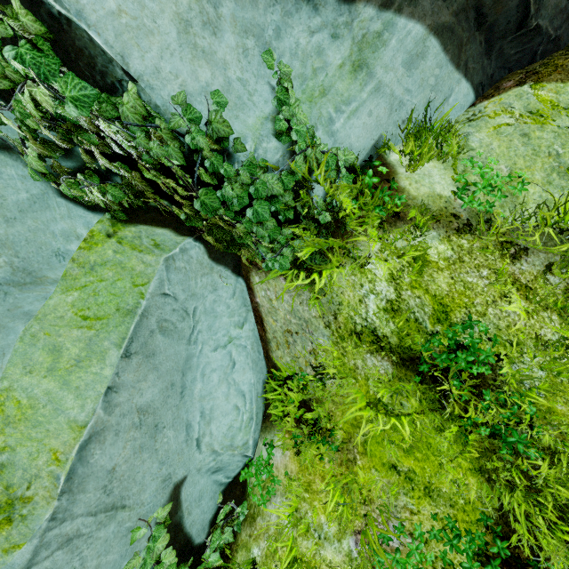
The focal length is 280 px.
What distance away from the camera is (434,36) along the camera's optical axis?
256 centimetres

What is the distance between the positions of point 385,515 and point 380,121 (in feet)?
12.0

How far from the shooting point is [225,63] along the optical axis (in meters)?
2.16

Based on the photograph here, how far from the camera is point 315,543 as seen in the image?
2.52 m

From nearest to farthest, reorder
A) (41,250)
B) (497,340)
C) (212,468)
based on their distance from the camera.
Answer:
(41,250)
(497,340)
(212,468)

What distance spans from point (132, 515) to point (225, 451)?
3.22 ft

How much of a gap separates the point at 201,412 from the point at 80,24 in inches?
122

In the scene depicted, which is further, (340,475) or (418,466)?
(340,475)

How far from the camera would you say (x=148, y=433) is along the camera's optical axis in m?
2.39

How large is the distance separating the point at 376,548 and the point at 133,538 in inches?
73.4

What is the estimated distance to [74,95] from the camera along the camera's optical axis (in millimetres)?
1564

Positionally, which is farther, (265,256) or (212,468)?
(212,468)

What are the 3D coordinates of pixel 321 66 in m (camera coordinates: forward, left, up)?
(2.52, -0.33, 1.94)

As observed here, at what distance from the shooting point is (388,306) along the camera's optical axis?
2.76 meters

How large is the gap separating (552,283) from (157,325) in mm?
3241

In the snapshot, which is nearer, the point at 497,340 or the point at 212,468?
the point at 497,340

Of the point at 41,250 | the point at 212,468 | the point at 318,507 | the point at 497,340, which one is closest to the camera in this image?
the point at 41,250

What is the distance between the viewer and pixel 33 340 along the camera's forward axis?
84.8 inches

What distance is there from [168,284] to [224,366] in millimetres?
1112

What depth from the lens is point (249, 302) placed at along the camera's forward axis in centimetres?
336

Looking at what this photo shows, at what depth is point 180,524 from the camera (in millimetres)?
2682

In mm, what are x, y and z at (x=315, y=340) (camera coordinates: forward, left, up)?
(3119, -336, -609)

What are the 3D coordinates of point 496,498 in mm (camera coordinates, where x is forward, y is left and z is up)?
(2199, -1639, -1653)
